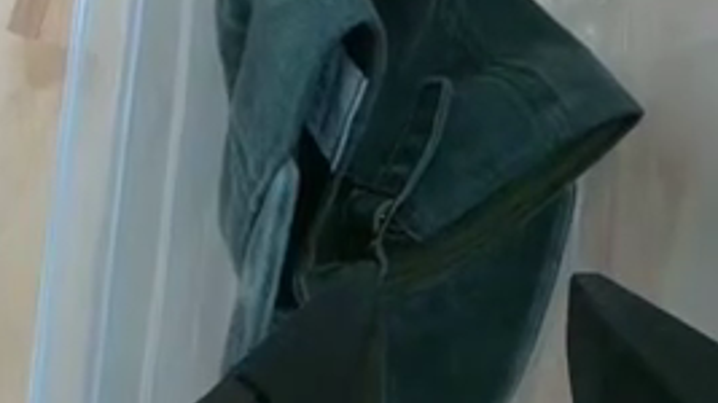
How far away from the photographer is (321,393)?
0.239ft

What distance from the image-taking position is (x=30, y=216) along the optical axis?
32.5 cm

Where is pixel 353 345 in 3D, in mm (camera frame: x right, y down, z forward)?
(0, 13, 83)

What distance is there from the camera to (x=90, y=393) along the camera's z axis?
12.74 inches

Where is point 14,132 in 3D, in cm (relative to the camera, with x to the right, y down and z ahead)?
(-12.6, -2.6, 32.6)

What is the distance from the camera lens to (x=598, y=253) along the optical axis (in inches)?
13.28

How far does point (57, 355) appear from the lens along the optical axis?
1.063ft

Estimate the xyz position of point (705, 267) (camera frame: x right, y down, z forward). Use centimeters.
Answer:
(13.8, 2.6, 34.0)

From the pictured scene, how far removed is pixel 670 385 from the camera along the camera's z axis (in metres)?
0.074

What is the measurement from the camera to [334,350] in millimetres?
81

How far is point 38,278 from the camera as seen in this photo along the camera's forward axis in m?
0.325

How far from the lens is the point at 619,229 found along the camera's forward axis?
0.338 metres
